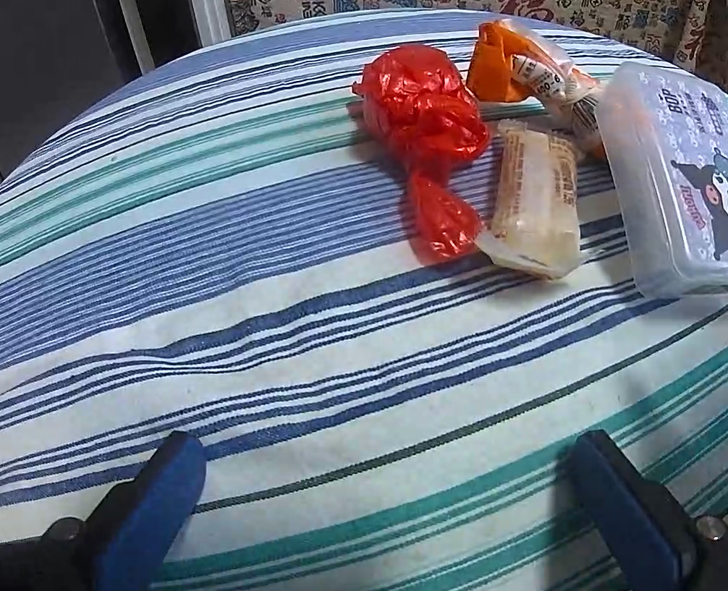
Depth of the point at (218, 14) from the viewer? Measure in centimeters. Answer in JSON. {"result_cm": 63.1}
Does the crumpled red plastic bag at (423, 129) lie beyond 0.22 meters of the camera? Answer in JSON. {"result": false}
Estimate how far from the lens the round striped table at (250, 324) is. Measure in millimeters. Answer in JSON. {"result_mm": 140}
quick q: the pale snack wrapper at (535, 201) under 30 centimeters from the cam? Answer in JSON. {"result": true}
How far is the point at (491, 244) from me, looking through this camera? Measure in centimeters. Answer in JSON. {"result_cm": 13.2}
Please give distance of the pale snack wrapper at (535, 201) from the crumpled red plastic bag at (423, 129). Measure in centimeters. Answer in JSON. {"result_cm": 5.5}
